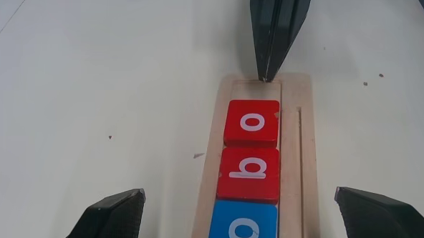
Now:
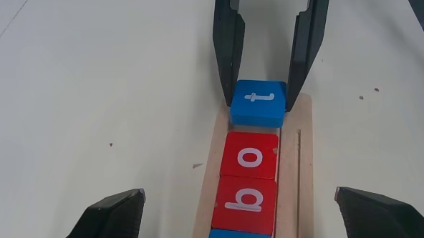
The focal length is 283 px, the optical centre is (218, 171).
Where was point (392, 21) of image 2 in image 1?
[392, 6]
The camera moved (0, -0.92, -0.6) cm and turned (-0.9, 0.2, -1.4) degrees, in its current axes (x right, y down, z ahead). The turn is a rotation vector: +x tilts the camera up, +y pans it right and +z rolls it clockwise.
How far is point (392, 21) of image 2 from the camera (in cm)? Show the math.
Match in image 1: (392, 6)
Lens distortion: too large to triangulate
Estimated depth ~ 22.0 cm
